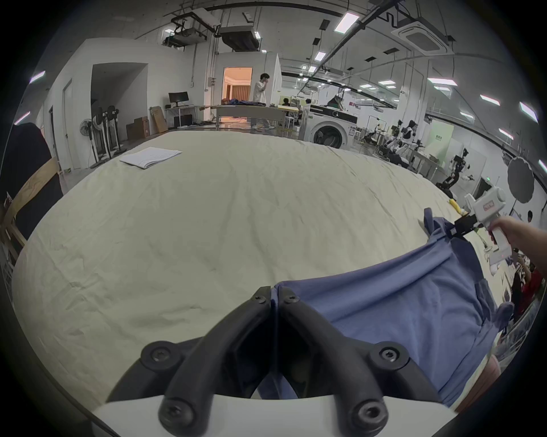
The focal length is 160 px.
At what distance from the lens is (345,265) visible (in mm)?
207

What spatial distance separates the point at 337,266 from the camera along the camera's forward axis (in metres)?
0.204

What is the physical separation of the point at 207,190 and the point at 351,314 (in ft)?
0.998

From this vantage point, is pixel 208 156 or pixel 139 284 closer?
pixel 139 284

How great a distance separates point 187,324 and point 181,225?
0.146 meters

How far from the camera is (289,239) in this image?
23.1cm

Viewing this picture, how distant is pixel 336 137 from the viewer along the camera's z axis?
1712 millimetres

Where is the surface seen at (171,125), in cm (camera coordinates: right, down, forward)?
(-341.9, -313.1, 409.9)

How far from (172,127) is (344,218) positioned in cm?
602.0

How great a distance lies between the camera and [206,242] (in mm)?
202

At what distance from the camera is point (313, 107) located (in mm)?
1451

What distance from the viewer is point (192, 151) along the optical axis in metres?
0.478

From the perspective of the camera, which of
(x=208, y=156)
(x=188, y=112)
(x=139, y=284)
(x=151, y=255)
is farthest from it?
(x=188, y=112)

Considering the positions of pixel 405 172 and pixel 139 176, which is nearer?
pixel 139 176

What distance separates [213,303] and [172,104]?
603.6 centimetres

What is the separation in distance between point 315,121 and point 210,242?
1.812m

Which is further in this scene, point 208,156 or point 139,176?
point 208,156

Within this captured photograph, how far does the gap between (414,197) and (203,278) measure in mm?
707

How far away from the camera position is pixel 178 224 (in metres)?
0.217

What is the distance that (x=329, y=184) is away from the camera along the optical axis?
0.401m

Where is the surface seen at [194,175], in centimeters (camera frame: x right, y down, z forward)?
(-18.5, -10.1, 33.9)

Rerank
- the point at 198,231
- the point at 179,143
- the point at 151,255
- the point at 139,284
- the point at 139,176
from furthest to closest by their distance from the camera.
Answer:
the point at 179,143 → the point at 139,176 → the point at 198,231 → the point at 151,255 → the point at 139,284

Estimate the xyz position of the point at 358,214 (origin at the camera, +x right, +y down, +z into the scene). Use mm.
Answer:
(179, -9, 311)
